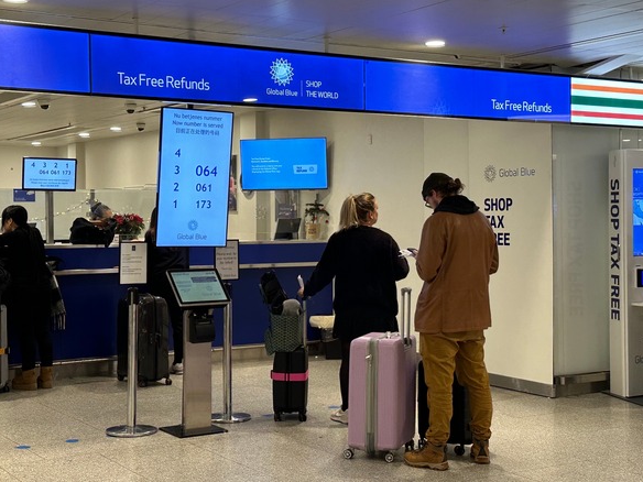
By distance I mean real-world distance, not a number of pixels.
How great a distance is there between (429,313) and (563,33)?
2.50m

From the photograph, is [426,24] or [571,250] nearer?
[426,24]

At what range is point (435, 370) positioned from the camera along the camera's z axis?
17.9 ft

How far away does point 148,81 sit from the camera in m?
5.37

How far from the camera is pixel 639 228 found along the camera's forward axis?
7.83m

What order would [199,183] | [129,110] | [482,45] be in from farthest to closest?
[129,110], [482,45], [199,183]

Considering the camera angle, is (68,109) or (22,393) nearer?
(22,393)

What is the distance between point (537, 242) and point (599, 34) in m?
1.71

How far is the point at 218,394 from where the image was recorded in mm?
7721

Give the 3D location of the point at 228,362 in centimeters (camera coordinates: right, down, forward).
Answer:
(-61, 80, 667)

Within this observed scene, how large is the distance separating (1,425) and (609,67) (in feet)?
17.0

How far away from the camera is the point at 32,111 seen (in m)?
14.4

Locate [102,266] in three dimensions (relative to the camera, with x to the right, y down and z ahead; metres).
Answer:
(-1.89, 0.22, 8.73)

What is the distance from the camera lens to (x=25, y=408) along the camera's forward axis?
7171 millimetres

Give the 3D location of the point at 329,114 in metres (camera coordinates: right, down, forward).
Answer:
(0.10, -1.49, 11.99)

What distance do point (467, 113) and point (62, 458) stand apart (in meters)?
3.23

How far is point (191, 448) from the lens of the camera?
5900mm

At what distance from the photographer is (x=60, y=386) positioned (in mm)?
8132

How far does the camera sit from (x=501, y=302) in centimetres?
812

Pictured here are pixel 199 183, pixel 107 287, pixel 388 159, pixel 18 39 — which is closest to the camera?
pixel 18 39

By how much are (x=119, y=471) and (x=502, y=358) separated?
3.75m

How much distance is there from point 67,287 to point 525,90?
13.8 ft

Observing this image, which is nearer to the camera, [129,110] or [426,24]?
[426,24]
